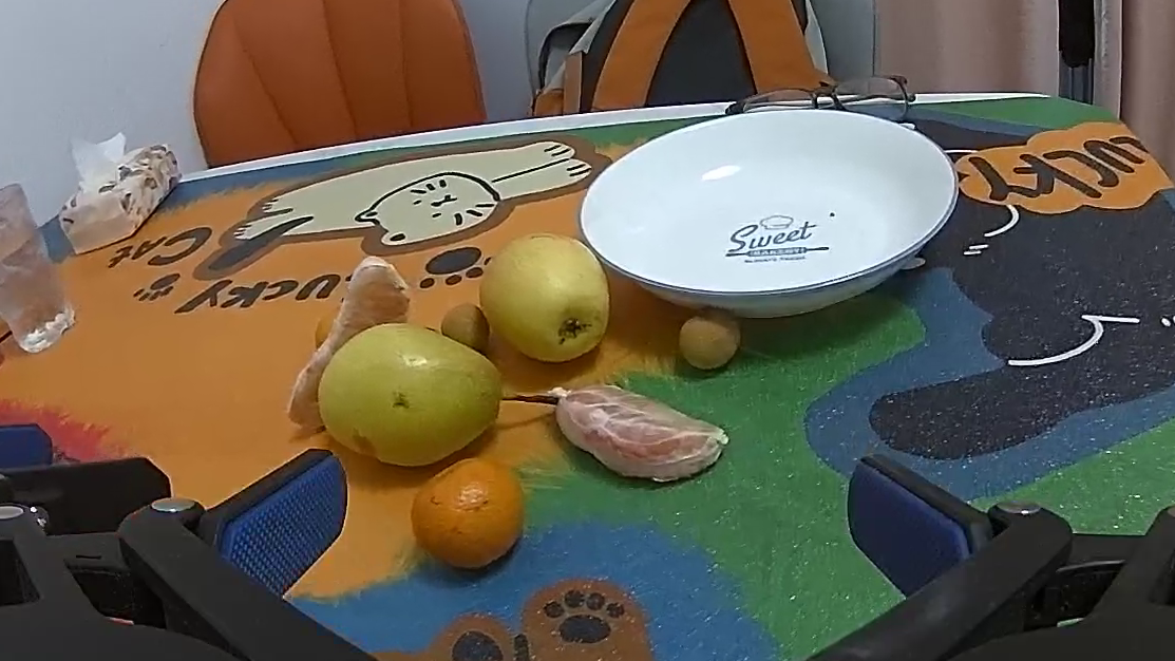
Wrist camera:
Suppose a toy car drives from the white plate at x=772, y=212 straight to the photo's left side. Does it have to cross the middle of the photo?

yes

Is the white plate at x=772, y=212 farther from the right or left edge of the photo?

left

